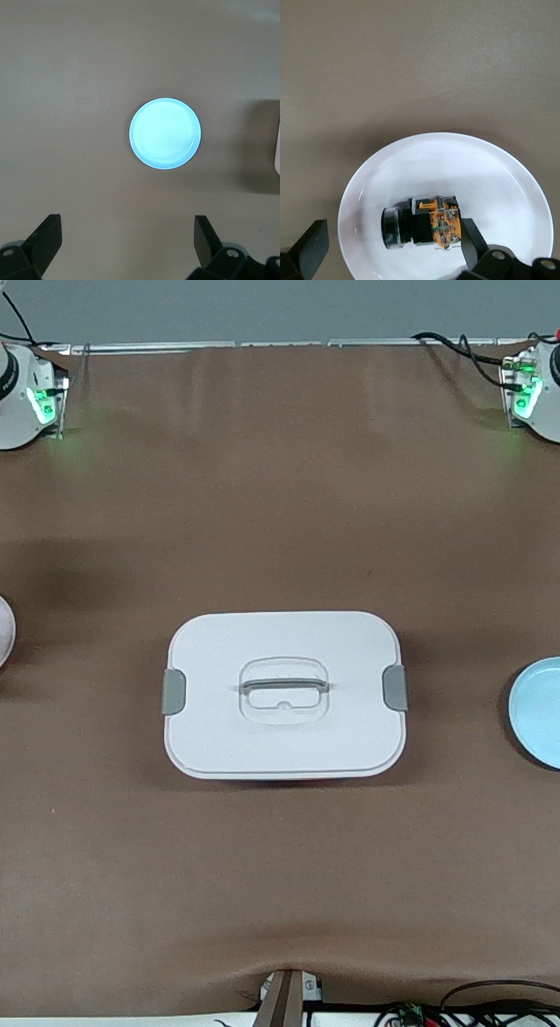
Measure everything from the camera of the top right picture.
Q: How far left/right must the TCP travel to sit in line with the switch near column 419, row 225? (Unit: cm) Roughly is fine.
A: Right 2 centimeters.
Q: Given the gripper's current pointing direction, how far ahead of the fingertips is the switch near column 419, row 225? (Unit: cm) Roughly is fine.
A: 2 centimeters.
